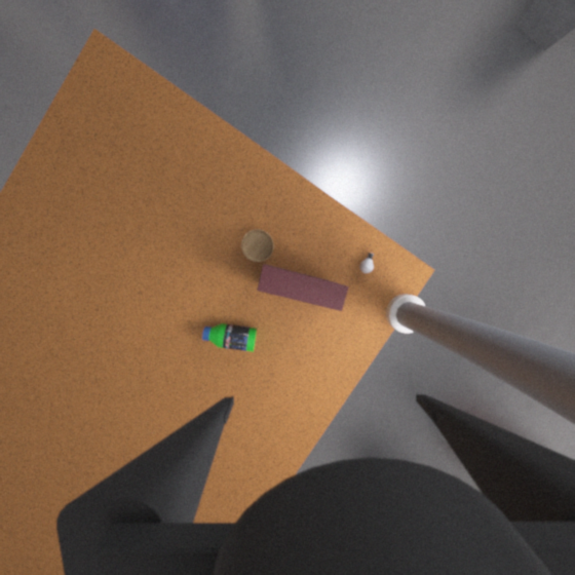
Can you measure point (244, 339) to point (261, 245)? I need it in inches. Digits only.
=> 8.1
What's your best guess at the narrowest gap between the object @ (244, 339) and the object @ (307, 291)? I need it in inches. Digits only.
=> 3.7
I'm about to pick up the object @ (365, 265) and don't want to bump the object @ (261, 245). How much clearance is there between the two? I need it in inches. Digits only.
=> 7.8
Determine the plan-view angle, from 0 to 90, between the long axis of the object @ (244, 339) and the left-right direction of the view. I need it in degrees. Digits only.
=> 9
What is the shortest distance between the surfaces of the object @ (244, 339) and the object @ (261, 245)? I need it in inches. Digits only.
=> 5.7
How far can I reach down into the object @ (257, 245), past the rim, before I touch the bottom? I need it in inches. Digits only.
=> 0.8
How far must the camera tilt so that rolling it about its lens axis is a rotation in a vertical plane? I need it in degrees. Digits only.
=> 83
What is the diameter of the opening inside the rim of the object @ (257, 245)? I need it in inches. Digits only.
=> 2.6
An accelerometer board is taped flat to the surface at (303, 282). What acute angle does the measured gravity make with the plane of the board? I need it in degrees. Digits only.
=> 90
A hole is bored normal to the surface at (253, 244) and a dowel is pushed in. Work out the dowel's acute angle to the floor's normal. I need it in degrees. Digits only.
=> 0
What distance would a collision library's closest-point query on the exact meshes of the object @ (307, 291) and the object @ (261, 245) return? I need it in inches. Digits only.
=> 0.3
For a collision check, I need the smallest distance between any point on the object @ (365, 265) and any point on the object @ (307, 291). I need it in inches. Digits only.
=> 2.6
